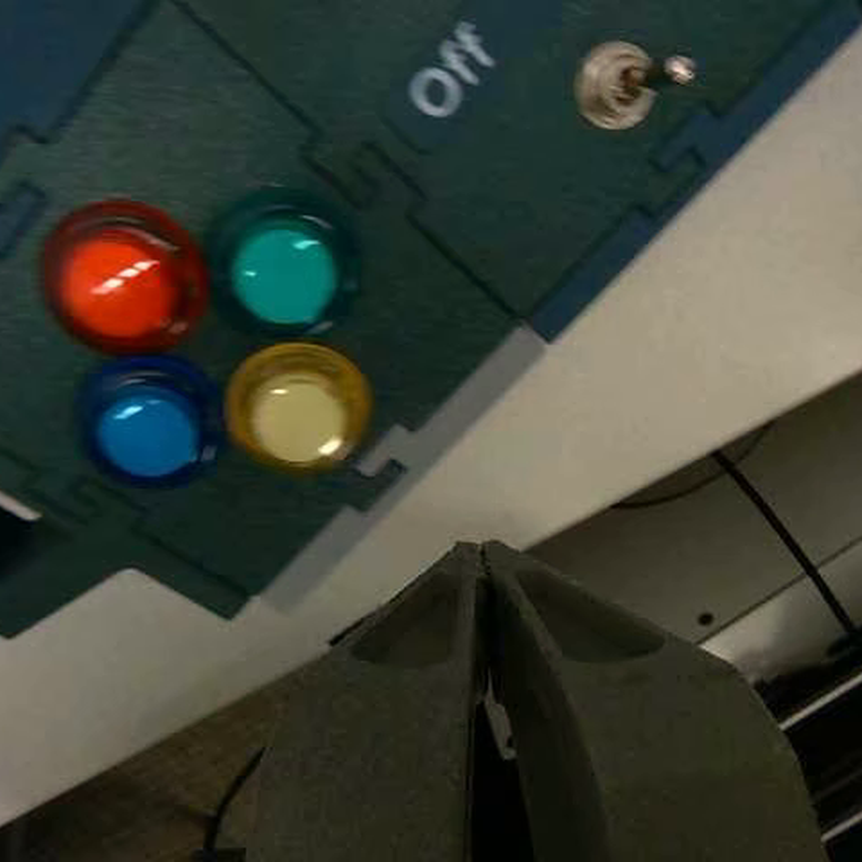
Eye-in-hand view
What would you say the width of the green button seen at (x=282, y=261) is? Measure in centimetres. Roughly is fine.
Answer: approximately 2 centimetres
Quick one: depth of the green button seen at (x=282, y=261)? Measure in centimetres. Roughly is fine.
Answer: approximately 16 centimetres
